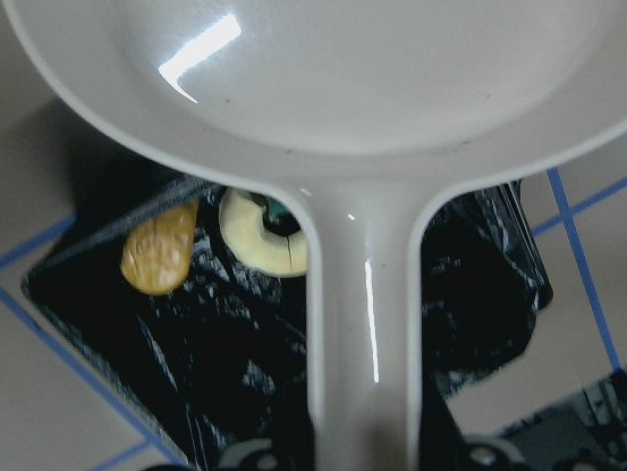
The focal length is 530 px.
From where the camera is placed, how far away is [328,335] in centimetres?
14.3

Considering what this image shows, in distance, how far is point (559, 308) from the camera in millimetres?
550

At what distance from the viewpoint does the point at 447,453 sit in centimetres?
11.8

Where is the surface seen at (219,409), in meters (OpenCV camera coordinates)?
(-0.081, 0.149, 0.455)

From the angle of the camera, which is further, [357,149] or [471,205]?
[471,205]

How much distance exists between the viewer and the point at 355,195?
0.497 ft

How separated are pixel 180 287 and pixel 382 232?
32.7 cm

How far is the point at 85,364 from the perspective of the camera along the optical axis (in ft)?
1.634

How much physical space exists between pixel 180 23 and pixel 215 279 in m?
0.273

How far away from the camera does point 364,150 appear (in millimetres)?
203

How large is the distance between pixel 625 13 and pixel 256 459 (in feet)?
0.624

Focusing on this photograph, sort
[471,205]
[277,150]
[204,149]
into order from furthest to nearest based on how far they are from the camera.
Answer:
[471,205]
[277,150]
[204,149]

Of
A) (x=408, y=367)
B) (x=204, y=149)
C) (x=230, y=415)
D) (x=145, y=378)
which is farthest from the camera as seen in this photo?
(x=230, y=415)

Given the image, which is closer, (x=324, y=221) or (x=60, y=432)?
(x=324, y=221)

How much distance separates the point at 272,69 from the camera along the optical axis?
0.206 meters

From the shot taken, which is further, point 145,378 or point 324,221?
point 145,378

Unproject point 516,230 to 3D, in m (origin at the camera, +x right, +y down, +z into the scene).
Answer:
(0.138, -0.003, 0.355)

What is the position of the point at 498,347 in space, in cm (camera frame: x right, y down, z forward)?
(13.7, 8.3, 39.0)

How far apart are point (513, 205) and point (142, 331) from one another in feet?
0.982

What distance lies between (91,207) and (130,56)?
0.775 ft

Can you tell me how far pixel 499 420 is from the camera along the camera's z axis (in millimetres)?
611

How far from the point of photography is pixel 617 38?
0.602 feet

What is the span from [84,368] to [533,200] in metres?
0.449
